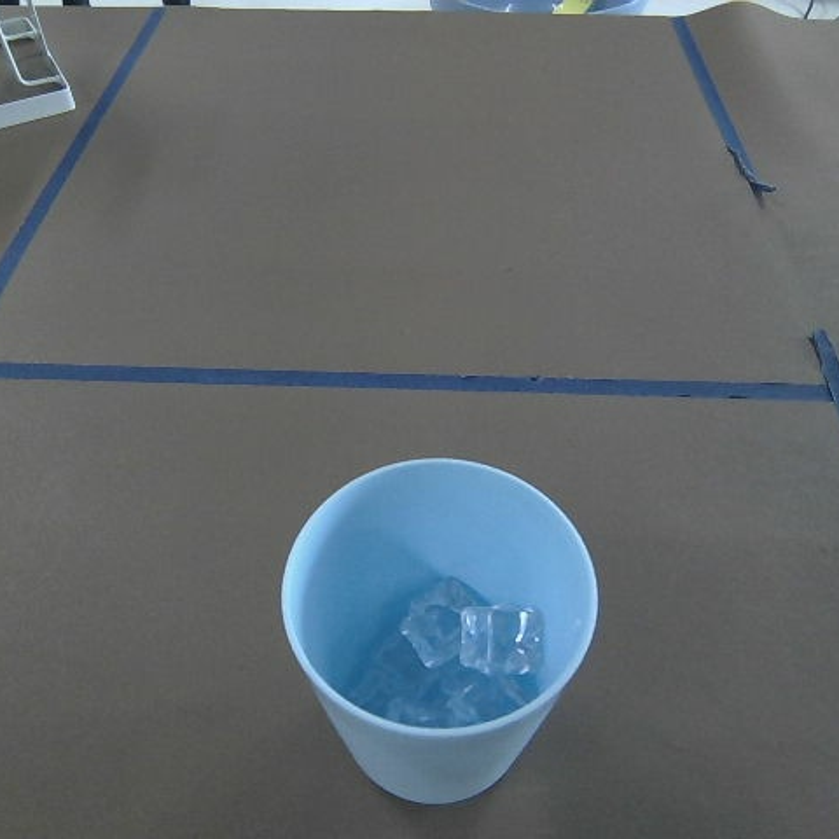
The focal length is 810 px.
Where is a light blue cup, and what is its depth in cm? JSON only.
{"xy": [416, 523], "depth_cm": 23.6}
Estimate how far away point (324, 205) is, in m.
0.457
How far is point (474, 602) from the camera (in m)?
0.249
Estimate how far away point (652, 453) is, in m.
0.337
